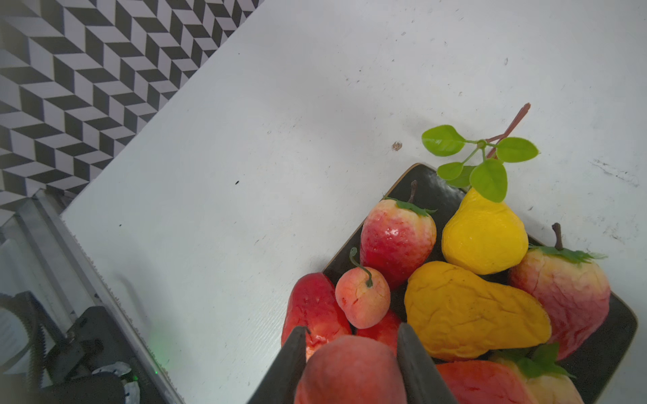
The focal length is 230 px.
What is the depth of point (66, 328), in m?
0.260
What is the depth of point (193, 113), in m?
0.330
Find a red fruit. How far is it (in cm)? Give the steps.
Pixel: (315, 312)
Edge pixels: (283, 326), (337, 304)
Apparent size = √((337 - 283)² + (326 - 304)²) = 58 px
Real size ≈ 4.4 cm
Distance = focal length × real size / apparent size = 230 × 4.4 / 58 = 17.4 cm
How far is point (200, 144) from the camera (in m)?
0.308
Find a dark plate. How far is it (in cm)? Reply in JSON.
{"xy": [594, 361], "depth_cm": 15.8}
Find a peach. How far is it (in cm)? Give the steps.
Pixel: (362, 293)
Edge pixels: (341, 308), (379, 272)
Apparent size = √((379 - 341)² + (308 - 272)²) = 52 px
Real size ≈ 3.7 cm
Distance = focal length × real size / apparent size = 230 × 3.7 / 52 = 16.4 cm
